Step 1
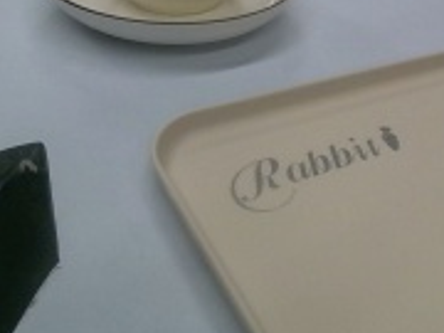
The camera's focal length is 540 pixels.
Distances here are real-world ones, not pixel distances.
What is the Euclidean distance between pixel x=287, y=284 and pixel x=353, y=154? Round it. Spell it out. nine centimetres
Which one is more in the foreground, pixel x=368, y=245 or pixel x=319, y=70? pixel x=368, y=245
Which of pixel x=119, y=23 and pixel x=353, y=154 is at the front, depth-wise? pixel x=353, y=154
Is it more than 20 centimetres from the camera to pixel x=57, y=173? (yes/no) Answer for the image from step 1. yes
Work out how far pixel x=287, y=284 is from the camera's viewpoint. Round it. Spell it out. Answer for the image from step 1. twenty-one centimetres
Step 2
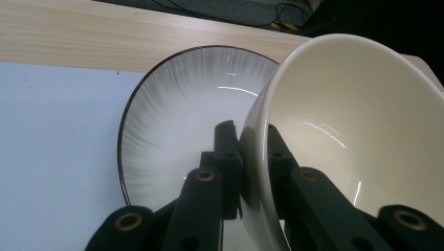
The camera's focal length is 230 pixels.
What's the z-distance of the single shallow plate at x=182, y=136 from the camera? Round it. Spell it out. seventeen centimetres
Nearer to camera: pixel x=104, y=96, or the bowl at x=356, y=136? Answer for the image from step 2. the bowl at x=356, y=136
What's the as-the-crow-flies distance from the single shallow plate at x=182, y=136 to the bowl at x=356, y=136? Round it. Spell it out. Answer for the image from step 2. eleven centimetres
